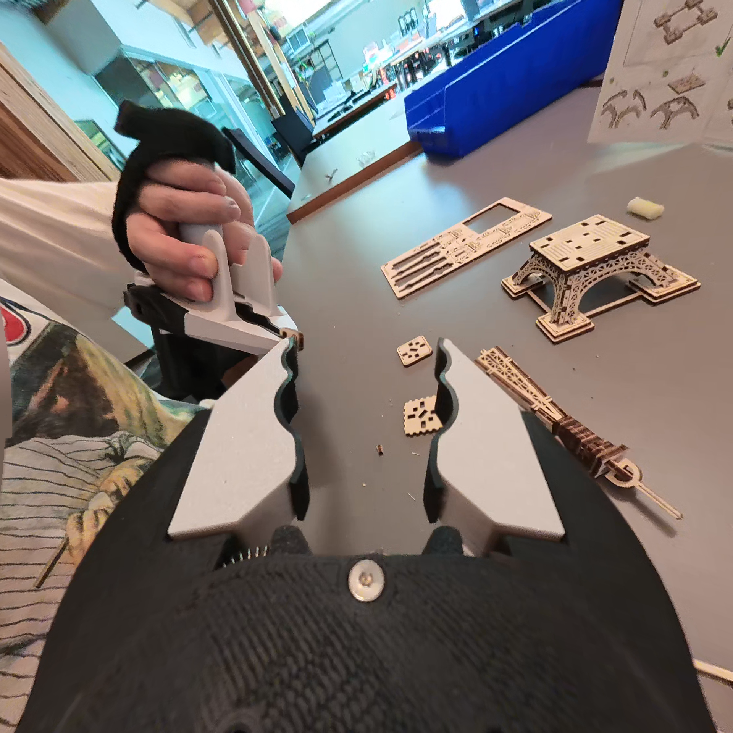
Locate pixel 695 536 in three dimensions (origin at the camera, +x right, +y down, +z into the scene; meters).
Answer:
(0.125, 0.065, 0.117)

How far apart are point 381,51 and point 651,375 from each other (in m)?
6.677

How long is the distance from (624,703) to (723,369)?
0.605 ft

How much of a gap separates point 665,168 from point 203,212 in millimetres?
377

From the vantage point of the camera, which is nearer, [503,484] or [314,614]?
[314,614]

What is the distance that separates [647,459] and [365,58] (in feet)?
22.503

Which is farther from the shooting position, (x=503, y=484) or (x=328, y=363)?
(x=328, y=363)

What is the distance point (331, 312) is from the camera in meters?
0.373

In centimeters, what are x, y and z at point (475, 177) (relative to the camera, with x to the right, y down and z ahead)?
(15.9, -27.6, 44.9)

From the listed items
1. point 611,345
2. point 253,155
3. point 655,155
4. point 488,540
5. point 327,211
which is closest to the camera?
point 488,540

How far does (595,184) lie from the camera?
0.987 feet

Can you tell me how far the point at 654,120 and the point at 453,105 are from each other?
0.951 feet

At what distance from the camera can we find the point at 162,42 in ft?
14.309

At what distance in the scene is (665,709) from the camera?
0.041m

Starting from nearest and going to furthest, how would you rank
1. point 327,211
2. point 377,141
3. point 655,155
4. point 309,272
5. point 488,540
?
point 488,540
point 655,155
point 309,272
point 327,211
point 377,141

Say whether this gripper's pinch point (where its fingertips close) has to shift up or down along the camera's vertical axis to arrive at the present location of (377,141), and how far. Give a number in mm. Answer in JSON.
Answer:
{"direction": "up", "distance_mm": 632}

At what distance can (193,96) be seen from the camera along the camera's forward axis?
4742mm

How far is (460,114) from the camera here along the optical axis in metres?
0.487

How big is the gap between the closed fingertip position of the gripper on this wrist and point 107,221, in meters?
0.322

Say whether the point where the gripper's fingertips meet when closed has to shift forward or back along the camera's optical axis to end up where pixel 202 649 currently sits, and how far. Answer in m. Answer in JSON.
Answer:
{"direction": "back", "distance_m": 0.110}

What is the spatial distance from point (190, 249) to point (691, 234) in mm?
320

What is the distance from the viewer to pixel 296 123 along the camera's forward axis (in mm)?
3028

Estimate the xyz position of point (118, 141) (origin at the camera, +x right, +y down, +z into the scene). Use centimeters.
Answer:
(-298.0, -270.4, 369.6)

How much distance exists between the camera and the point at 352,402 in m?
0.251

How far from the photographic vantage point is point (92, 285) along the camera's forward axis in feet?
1.031

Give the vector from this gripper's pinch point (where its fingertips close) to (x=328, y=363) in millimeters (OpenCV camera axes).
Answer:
(-38, 11, 152)

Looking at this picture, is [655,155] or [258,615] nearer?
[258,615]
